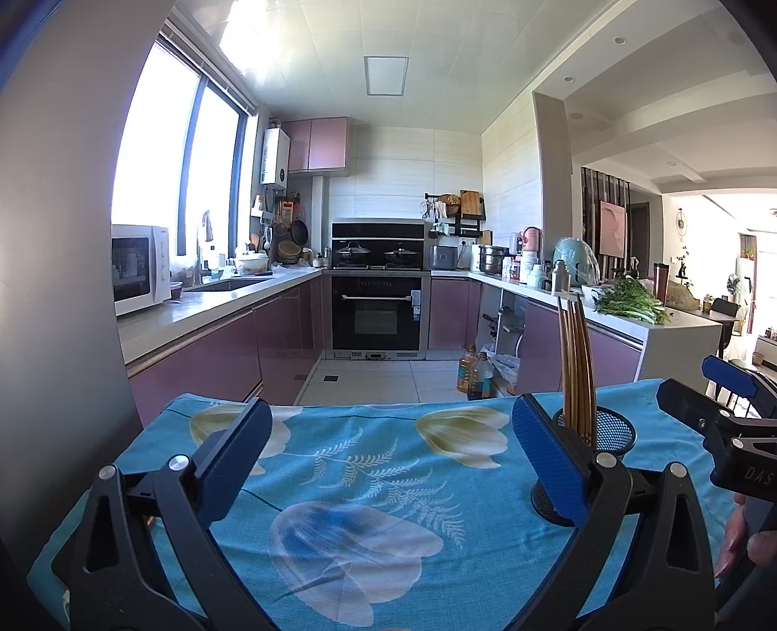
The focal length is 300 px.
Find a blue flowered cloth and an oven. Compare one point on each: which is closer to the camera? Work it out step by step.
Blue flowered cloth: pixel (368, 516), depth ≈ 23.4 cm
Oven: pixel (376, 314), depth ≈ 251.8 cm
Depths: 23.4 < 251.8
Answer: blue flowered cloth
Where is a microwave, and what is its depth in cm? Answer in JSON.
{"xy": [139, 248], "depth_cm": 59.7}
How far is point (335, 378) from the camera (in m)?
2.212
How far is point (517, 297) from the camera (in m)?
1.666
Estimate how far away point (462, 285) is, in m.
2.474
